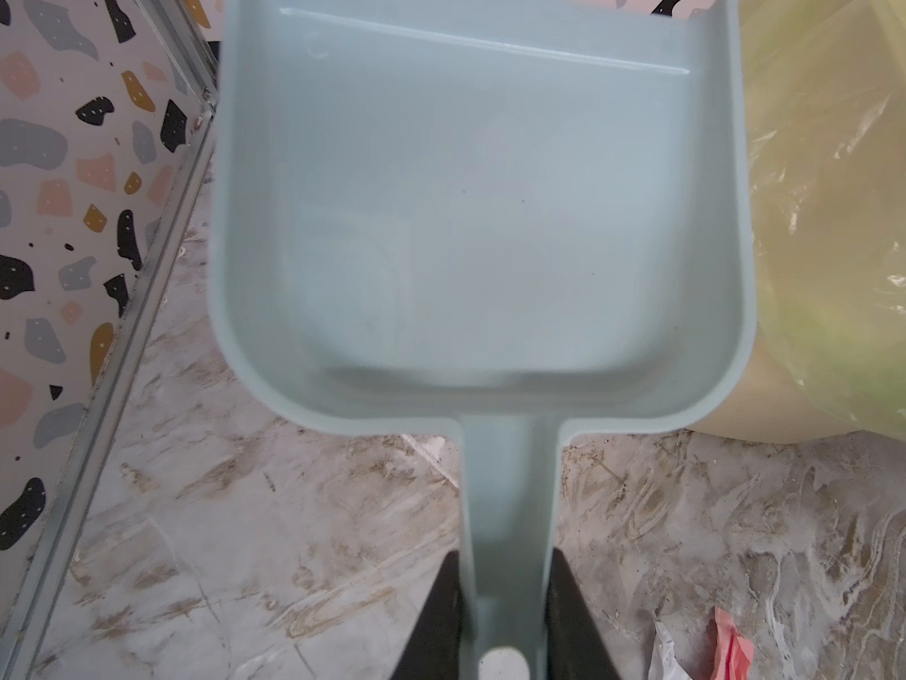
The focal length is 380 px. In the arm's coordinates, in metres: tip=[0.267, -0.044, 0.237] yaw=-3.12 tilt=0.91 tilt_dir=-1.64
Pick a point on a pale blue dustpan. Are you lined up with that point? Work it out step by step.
Pale blue dustpan: at (481, 237)
Spot straight below the gripper: (495, 580)
Offset right in the image ≈ -0.006 m
Offset up in the image ≈ 0.081 m
Image right, in the arm's axes = (cos(yaw), sin(yaw)) = (cos(-3.12), sin(-3.12)) = (-1.000, -0.022)
Image up, in the arm's axes = (-sin(yaw), cos(yaw)) = (0.022, -1.000)
Move = offset right · image right + offset up · image up = -0.006 · (-1.000, -0.022) + 0.081 · (0.022, -1.000) = (0.008, -0.081) m
New position = tip + move = (0.267, -0.044) + (0.008, -0.081) = (0.275, -0.125) m
Length of the move = √(0.008² + (-0.081)²) = 0.081 m
Lined up (within 0.02 m)? 0.081 ≥ 0.02, so no
